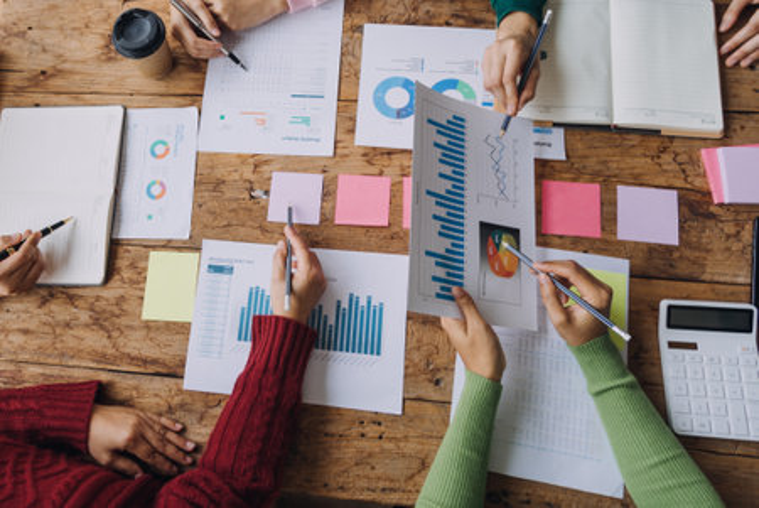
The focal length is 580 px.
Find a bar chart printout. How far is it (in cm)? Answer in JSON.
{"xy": [471, 210], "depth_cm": 69.3}
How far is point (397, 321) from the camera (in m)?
0.708
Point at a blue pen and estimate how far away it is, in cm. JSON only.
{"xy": [528, 64], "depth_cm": 69.2}
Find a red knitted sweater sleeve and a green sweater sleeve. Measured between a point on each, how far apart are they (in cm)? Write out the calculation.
Red knitted sweater sleeve: pixel (252, 421), depth ~ 65.3 cm
Green sweater sleeve: pixel (641, 434), depth ~ 63.4 cm
Difference across the image ~ 42.9 cm
Depth difference = 65.3 - 63.4 = 1.9 cm
Total distance = sqrt(difference across the image**2 + depth difference**2) = sqrt(42.9**2 + 1.9**2) = 42.9 cm
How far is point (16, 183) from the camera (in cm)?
76.1
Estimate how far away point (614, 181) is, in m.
0.739
